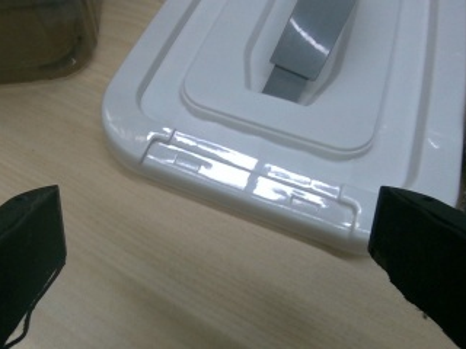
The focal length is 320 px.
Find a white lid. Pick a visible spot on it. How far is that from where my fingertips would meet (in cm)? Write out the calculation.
Where the fingertips would meet: at (213, 198), depth: about 11.2 cm
White lid: at (318, 124), depth: about 14.9 cm
Ahead = object depth - fingertip depth = 14.9 - 11.2 = 3.7 cm
Right of the fingertips: about 5.2 cm
Down from the fingertips: about -3.2 cm
Total distance = sqrt(ahead^2 + right^2 + down^2) = sqrt(3.7^2 + 5.2^2 + (-3.2)^2) = 7.1 cm
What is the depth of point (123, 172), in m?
0.15
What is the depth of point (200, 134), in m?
0.15
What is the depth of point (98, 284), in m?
0.13
